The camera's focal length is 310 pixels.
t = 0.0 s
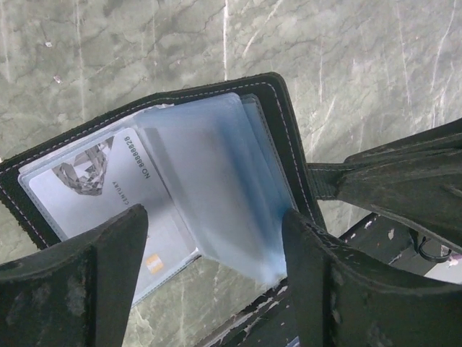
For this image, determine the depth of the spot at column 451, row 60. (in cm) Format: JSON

{"estimate_cm": 29.3}

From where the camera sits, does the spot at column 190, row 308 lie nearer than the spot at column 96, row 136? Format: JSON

{"estimate": false}

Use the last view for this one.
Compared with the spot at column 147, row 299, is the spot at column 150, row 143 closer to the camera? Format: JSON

{"estimate": true}

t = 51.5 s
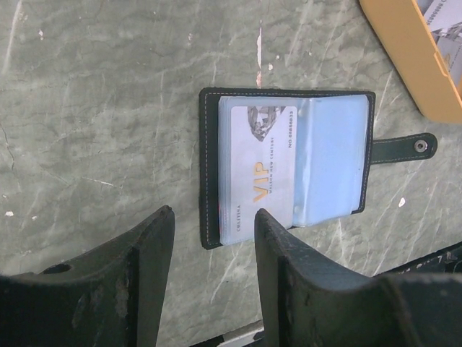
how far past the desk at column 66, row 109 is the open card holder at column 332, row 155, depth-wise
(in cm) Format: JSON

{"estimate_cm": 8.1}

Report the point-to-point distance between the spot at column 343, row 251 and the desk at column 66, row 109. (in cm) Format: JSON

{"estimate_cm": 24.8}

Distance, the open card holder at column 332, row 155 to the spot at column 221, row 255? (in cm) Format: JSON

{"estimate_cm": 11.2}

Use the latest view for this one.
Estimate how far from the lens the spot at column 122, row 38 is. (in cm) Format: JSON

{"estimate_cm": 16.4}

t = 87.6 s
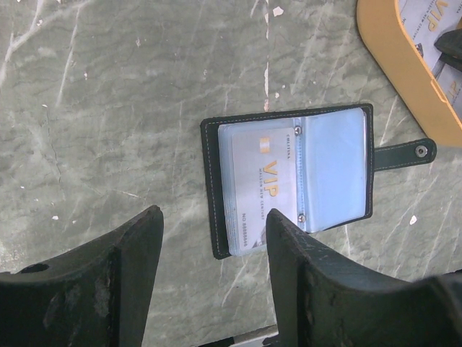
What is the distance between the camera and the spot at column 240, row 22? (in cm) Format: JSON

{"estimate_cm": 22.0}

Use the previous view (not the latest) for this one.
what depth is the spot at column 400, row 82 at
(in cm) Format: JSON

{"estimate_cm": 27.7}

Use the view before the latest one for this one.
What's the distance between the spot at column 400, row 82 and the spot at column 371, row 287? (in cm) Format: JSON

{"estimate_cm": 28.9}

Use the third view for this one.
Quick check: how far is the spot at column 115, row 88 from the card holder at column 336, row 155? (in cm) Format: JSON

{"estimate_cm": 17.6}

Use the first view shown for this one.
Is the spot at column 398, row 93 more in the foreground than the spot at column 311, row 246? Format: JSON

{"estimate": false}

